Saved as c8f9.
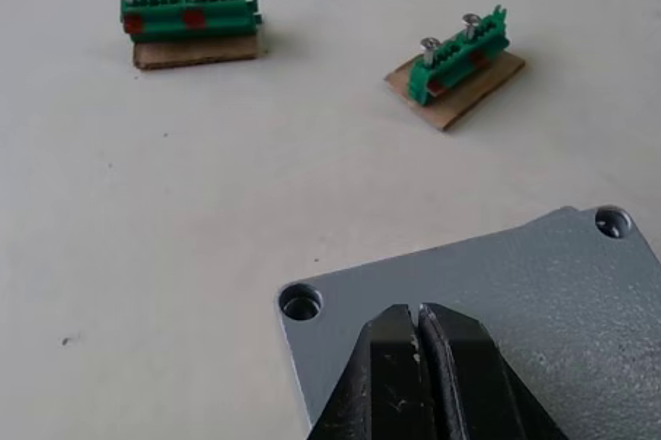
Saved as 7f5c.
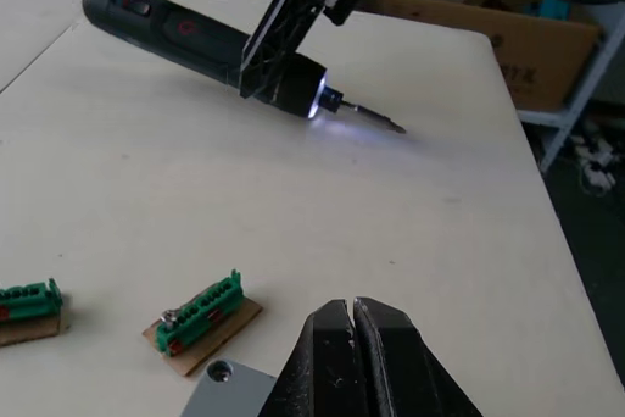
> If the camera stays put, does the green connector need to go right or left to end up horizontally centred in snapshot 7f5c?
right
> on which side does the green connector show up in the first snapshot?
right
